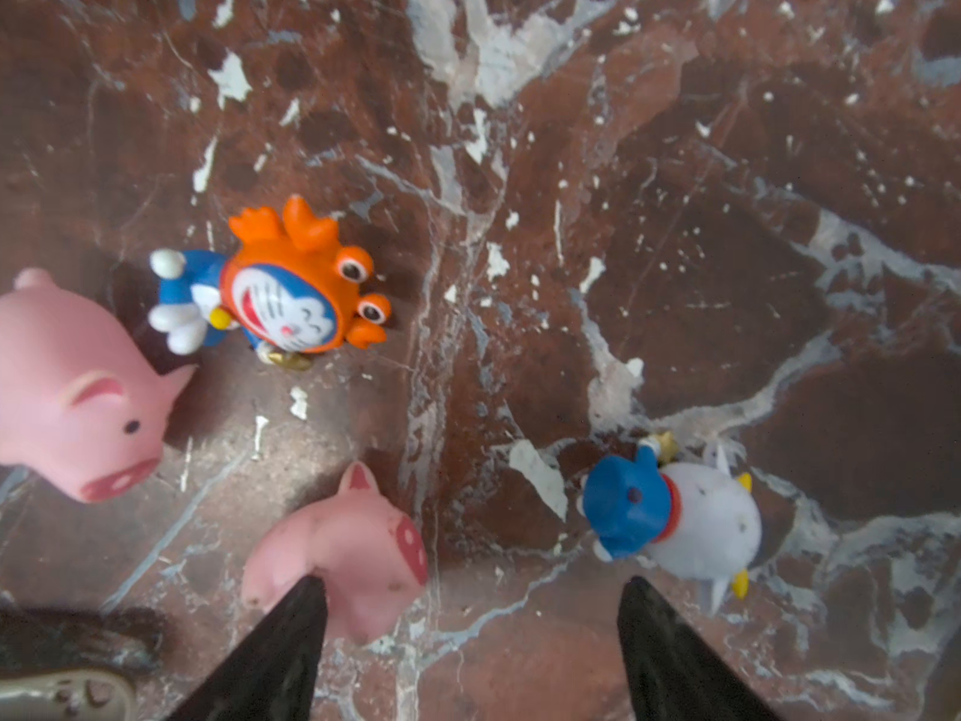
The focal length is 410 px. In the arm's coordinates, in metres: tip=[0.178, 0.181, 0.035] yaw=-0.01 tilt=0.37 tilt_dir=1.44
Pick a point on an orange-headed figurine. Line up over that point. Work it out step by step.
Orange-headed figurine: pixel (284, 291)
Spot straight below the gripper: (459, 530)
Offset right in the image ≈ -0.038 m
Offset up in the image ≈ 0.066 m
Image right, in the arm's axes = (cos(yaw), sin(yaw)) = (cos(-0.01), sin(-0.01)) = (1.000, -0.010)
Image up, in the arm's axes = (-sin(yaw), cos(yaw)) = (0.010, 1.000)
Move = offset right · image right + offset up · image up = -0.038 · (1.000, -0.010) + 0.066 · (0.010, 1.000) = (-0.037, 0.066) m
Goal = tip + move = (0.178, 0.181) + (-0.037, 0.066) = (0.141, 0.247) m
Distance to move = √((-0.037)² + 0.066²) = 0.076 m
Already lined up (within 0.02 m)? 0.076 ≥ 0.02, so no
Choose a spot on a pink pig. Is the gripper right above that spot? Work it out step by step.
Pink pig: pixel (72, 396)
Spot straight below the gripper: (459, 530)
Offset right in the image ≈ -0.080 m
Offset up in the image ≈ 0.045 m
Image right, in the arm's axes = (cos(yaw), sin(yaw)) = (cos(-0.01), sin(-0.01)) = (1.000, -0.010)
Image up, in the arm's axes = (-sin(yaw), cos(yaw)) = (0.010, 1.000)
Move = offset right · image right + offset up · image up = -0.080 · (1.000, -0.010) + 0.045 · (0.010, 1.000) = (-0.080, 0.046) m
Goal = tip + move = (0.178, 0.181) + (-0.080, 0.046) = (0.098, 0.227) m
Distance to move = √((-0.080)² + 0.046²) = 0.092 m
Lined up (within 0.02 m)? 0.092 ≥ 0.02, so no
